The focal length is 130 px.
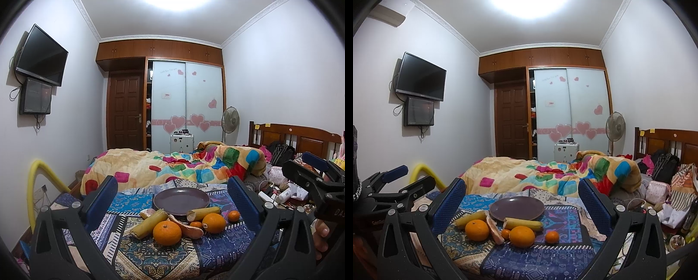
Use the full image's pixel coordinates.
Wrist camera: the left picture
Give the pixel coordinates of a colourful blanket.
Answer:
[172, 168]

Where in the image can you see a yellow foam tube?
[31, 193]

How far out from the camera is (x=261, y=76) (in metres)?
1.373

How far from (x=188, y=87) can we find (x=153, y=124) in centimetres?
94.4

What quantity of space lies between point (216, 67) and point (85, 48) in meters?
2.477

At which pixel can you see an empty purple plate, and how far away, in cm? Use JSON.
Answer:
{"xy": [182, 200], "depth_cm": 44.8}

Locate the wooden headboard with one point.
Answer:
(291, 138)

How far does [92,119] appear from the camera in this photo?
7.032 ft

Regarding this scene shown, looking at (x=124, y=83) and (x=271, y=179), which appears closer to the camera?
(x=271, y=179)

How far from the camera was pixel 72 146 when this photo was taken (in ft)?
4.733

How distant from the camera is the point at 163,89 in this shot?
225.3 cm

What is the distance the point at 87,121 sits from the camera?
194.1 cm

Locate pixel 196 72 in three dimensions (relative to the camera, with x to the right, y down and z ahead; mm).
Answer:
(443, -1273, 2274)

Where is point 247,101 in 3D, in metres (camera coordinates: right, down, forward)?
(1.155, -0.588, 1.776)

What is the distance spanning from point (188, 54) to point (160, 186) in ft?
8.001

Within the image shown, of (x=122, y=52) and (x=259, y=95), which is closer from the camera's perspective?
(x=259, y=95)

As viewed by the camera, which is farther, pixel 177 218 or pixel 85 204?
pixel 177 218

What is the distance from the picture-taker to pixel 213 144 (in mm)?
1318

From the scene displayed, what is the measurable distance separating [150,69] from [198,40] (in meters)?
1.188

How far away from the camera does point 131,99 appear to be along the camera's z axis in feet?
8.864

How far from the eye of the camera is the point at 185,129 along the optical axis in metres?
2.178

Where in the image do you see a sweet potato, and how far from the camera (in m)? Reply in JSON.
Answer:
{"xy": [186, 227], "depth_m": 0.265}
